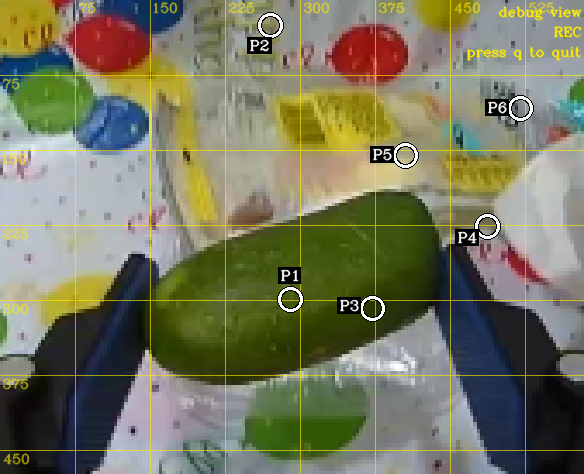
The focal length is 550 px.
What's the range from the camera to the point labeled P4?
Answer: 29.9 centimeters
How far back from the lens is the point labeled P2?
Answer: 34.2 centimeters
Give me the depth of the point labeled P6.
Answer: 36.0 centimeters
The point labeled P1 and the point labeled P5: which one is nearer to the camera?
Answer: the point labeled P1
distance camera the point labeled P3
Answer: 10.6 centimeters
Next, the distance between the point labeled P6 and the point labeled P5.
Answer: 12.7 centimeters
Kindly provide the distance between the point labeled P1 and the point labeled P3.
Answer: 1.6 centimeters
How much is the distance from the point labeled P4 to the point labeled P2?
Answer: 18.8 centimeters
